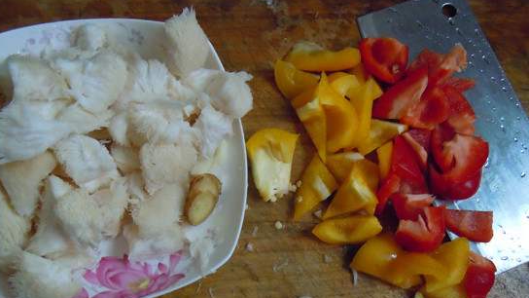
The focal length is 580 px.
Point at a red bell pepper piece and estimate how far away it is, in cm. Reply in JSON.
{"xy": [402, 95], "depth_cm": 46.0}
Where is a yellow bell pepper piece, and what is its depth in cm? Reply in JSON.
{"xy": [337, 117], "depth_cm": 45.1}
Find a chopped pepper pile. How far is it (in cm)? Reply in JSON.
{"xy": [392, 164], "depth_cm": 45.1}
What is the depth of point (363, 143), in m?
0.459
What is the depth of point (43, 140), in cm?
36.5
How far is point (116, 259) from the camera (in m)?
0.401
